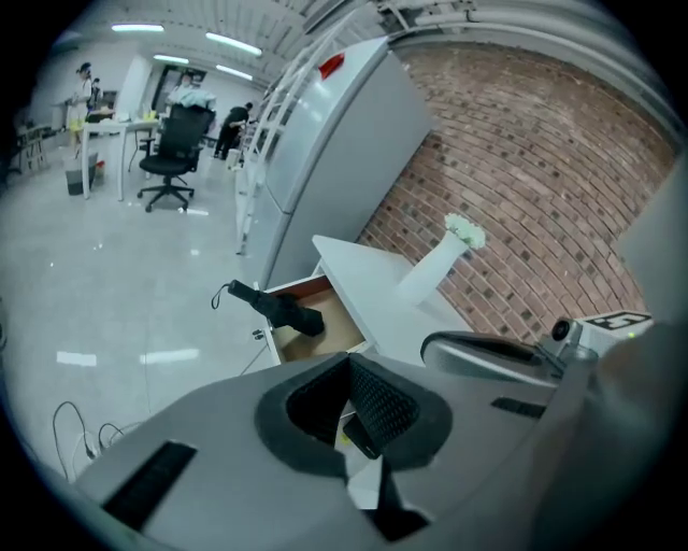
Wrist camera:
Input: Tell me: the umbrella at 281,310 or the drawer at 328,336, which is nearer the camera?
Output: the umbrella
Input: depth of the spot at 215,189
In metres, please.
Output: about 1.734 m
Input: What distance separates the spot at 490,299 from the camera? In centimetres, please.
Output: about 59.2 cm
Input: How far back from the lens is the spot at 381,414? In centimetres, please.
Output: about 6.8 cm
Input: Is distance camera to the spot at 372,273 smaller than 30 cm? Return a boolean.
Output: false
